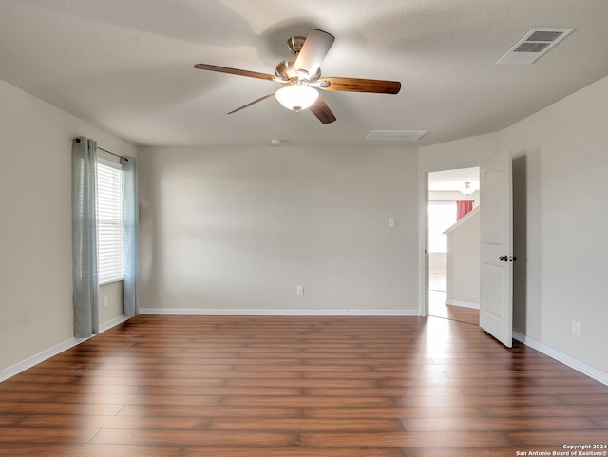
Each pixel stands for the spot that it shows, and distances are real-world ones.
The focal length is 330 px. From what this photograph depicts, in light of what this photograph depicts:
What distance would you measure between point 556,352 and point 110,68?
14.7 ft

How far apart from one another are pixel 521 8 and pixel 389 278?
11.5ft

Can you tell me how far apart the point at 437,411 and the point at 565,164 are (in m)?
2.48

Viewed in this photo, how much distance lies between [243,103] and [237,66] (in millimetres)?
666

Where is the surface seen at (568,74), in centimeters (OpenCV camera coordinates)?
(200, -116, 250)

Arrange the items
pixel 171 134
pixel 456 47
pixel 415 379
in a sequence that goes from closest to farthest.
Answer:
pixel 456 47 → pixel 415 379 → pixel 171 134

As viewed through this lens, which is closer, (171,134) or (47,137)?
(47,137)

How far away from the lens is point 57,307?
10.6 feet

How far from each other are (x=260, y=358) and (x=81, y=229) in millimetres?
2275

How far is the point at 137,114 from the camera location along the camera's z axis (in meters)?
3.38

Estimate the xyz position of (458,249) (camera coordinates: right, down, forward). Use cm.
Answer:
(250, 34, 537)

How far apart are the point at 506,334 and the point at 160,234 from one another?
4.47m

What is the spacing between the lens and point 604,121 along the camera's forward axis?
263cm

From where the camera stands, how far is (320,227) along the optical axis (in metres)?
4.76

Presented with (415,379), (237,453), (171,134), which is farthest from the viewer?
(171,134)

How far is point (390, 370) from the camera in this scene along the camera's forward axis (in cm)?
285

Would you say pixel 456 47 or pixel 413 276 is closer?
pixel 456 47

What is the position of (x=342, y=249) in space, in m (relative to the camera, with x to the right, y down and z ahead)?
(0.55, 0.30, 4.75)

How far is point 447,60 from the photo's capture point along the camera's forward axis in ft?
7.52

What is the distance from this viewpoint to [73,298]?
135 inches

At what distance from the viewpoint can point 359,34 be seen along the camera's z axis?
6.52ft

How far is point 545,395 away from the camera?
2.41m

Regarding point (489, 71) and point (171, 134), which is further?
point (171, 134)
